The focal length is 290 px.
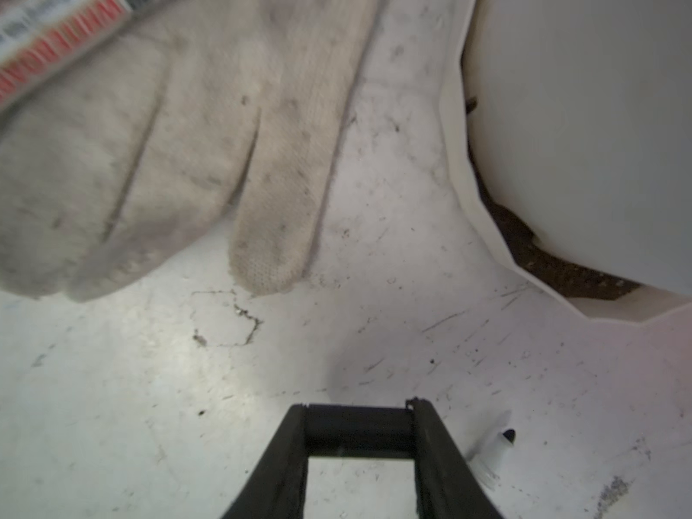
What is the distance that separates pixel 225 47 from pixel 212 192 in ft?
0.132

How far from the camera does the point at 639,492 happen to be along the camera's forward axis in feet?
0.508

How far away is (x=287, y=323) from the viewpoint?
10.9cm

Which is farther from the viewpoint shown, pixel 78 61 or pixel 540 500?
pixel 540 500

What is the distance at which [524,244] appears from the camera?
0.111 metres

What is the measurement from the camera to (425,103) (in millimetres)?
103

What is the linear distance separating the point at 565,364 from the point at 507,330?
0.122ft

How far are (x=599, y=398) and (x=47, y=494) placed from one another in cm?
22.9

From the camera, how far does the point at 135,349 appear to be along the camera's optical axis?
102 millimetres

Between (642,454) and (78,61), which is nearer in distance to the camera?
(78,61)

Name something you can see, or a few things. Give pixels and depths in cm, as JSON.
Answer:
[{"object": "black plastic pen cap", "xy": [358, 431], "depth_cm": 8.5}, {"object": "uncapped pen", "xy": [493, 453], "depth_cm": 12.6}]

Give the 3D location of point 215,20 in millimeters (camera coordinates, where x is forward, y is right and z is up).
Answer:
(84, -38, 65)

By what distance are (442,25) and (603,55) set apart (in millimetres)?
67

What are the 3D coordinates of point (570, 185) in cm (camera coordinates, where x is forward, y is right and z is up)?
(6.9, 5.5, 1.7)

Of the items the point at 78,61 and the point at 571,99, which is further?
the point at 78,61

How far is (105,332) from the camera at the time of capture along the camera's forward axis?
0.329ft

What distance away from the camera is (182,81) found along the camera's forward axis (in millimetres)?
86

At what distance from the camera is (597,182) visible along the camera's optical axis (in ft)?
0.202
